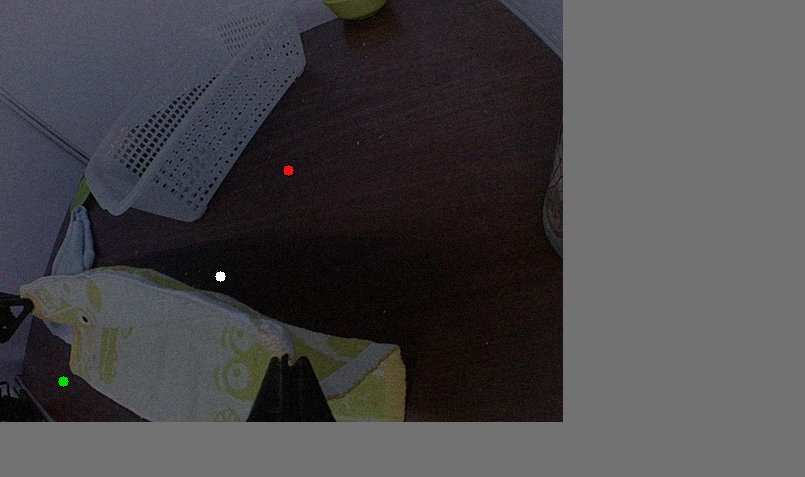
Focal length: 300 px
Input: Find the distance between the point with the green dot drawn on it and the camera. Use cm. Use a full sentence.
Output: The point with the green dot drawn on it is at a depth of 36 centimetres.
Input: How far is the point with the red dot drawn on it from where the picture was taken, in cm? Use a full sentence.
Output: The camera sees the point with the red dot drawn on it at a depth of 31 centimetres.
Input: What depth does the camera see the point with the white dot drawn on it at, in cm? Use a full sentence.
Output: The range from the camera to the point with the white dot drawn on it is 29 centimetres.
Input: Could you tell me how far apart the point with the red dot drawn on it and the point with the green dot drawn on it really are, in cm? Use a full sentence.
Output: A straight line from the point with the red dot drawn on it to the point with the green dot drawn on it would be 52 centimetres long.
